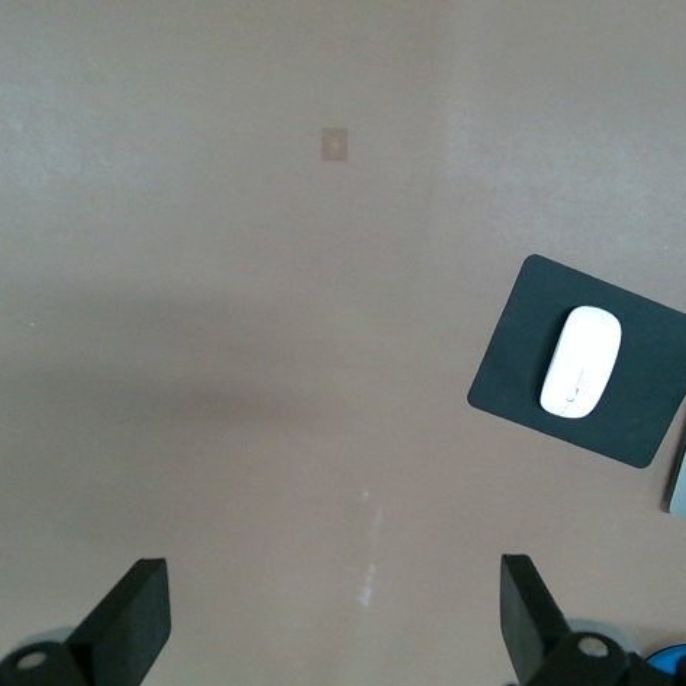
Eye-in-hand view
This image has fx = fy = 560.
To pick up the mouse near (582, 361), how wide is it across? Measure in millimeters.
My estimate is 60 mm.
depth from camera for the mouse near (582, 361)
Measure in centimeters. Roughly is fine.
I'd say 54 cm.
